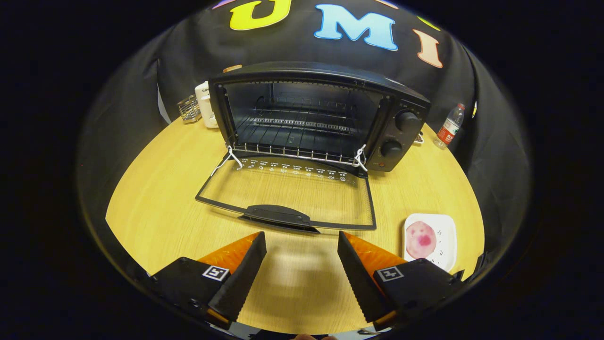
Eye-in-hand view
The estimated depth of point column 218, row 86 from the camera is 160 millimeters.
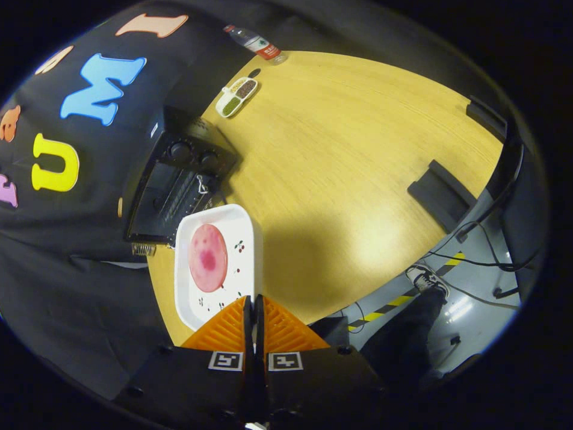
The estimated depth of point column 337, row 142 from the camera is 288 millimeters.
